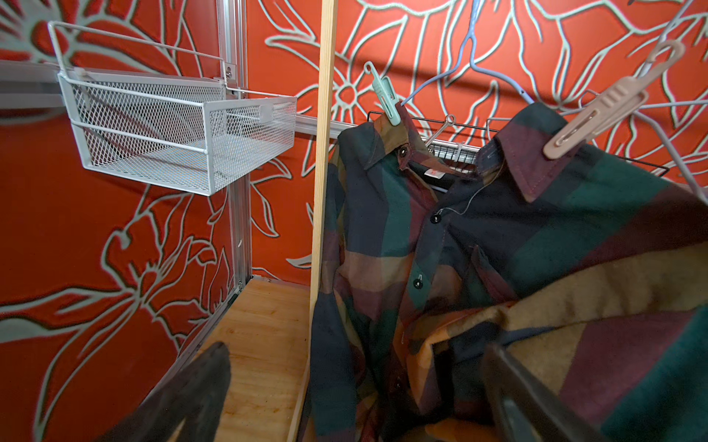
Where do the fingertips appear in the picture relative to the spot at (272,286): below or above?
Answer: Below.
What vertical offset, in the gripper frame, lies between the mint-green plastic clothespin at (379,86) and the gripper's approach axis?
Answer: Up 0.081 m.
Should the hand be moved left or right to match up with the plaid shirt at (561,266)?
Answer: Right.
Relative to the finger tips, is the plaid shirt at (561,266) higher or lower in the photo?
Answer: Higher.
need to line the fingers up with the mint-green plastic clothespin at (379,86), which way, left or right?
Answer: Right.
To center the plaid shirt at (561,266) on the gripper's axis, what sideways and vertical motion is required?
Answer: Right 0.144 m, down 0.022 m.
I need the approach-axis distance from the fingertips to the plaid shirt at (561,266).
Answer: 0.079 m.
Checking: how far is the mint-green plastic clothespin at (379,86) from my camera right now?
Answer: 0.309 m.
